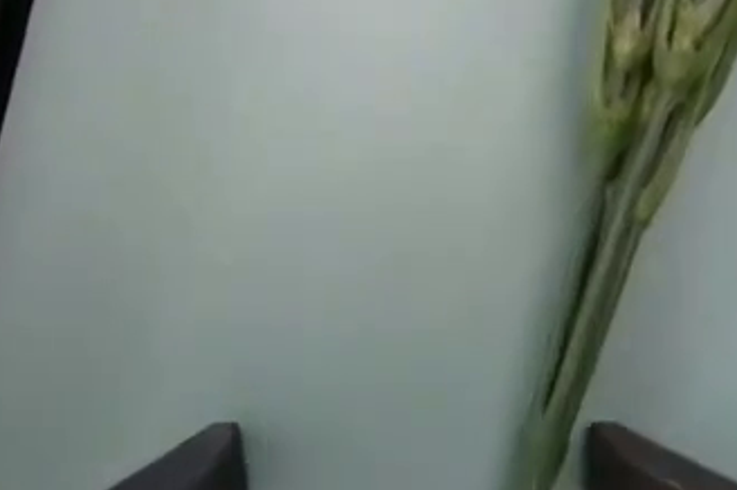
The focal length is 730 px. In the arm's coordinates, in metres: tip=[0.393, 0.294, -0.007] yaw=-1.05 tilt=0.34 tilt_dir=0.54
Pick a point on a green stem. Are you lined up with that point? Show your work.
Green stem: at (576, 351)
Where the gripper would land: (414, 462)
Gap right in the picture ≈ 0.022 m
Gap up in the picture ≈ 0.017 m
Picture right, in the arm's axes = (cos(yaw), sin(yaw)) = (cos(-1.05), sin(-1.05)) = (0.498, -0.867)
Picture up, in the arm's axes = (-sin(yaw), cos(yaw)) = (0.867, 0.498)
Move = gap right * picture right + gap up * picture up = 0.022 * (0.498, -0.867) + 0.017 * (0.867, 0.498) = (0.026, -0.011) m
Goal = tip + move = (0.393, 0.294) + (0.026, -0.011) = (0.419, 0.283) m
Distance to move = sqrt(0.026^2 + (-0.011)^2) = 0.028 m
Lined up (within 0.02 m)? 0.028 >= 0.02, so no
